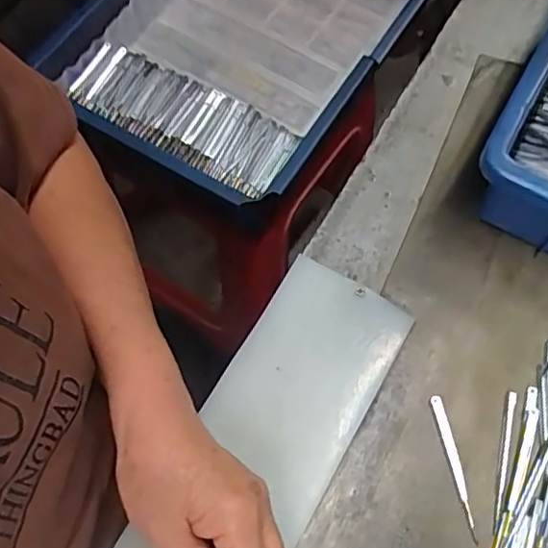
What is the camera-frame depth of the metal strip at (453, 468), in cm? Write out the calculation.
Edges: (433, 394), (477, 542)
Physical size across the line of sight ~ 9.9 cm
Size in the image = sqrt((477 - 433)**2 + (542 - 394)**2) = 154 px
Focal length ~ 590 px
Distance from the camera = focal length * physical size / size in the image = 590 * 9.9 / 154 = 37.9 cm
